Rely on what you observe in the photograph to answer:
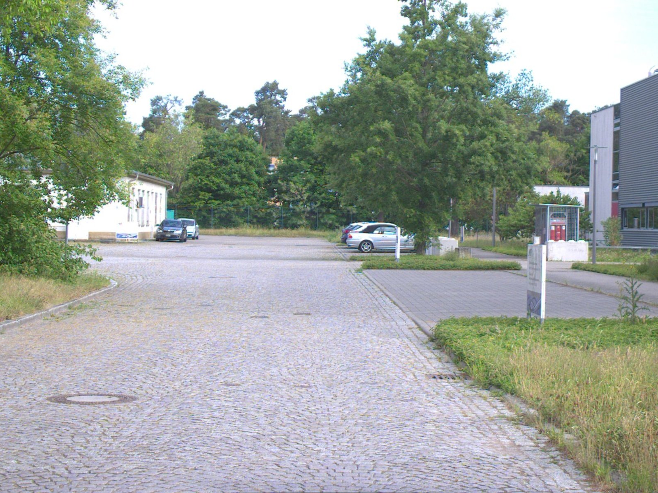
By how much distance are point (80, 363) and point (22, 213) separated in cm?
1288

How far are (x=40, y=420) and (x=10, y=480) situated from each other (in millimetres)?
2853

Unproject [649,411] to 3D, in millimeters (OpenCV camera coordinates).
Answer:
(2095, 1073, 9203)

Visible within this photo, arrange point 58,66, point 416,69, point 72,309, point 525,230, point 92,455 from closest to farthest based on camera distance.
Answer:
1. point 92,455
2. point 72,309
3. point 58,66
4. point 416,69
5. point 525,230

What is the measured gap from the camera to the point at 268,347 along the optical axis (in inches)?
710

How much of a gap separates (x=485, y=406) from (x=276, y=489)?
4815mm

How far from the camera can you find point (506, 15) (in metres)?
56.8

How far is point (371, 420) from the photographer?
11494mm

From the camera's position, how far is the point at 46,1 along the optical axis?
2070 cm

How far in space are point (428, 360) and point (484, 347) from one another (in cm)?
81

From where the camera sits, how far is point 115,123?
28118 mm

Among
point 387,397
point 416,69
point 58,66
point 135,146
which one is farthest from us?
point 416,69

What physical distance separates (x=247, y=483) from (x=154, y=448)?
169 centimetres

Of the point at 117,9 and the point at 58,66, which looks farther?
the point at 117,9

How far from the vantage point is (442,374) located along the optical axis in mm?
15877

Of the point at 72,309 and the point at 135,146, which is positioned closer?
the point at 72,309

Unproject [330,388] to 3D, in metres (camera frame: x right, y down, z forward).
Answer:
(0.01, 1.40, 13.92)

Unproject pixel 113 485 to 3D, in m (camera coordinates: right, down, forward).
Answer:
(-1.26, 1.39, 8.23)

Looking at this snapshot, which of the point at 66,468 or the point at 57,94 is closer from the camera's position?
the point at 66,468

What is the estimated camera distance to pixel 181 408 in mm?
12002

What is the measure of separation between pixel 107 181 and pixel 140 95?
1875mm

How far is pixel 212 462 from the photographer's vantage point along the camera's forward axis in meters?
9.13

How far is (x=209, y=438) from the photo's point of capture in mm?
10299
